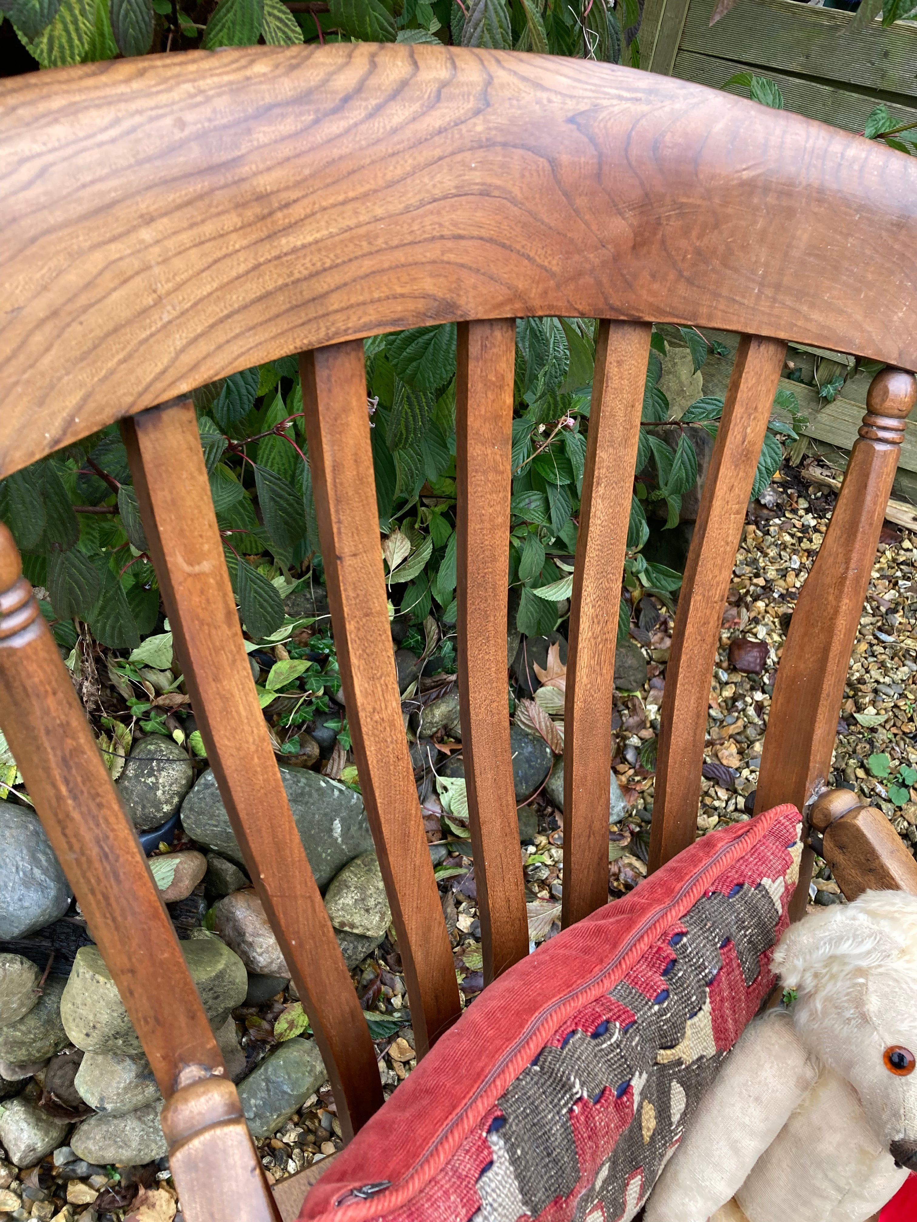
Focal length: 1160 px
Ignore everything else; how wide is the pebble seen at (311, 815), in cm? I'd put it at 13 centimeters.
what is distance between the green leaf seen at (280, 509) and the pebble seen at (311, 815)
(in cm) About 48 centimeters.
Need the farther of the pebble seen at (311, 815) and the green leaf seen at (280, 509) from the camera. The pebble, it's more distant.
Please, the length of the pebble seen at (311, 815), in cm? Probably 21 centimeters.
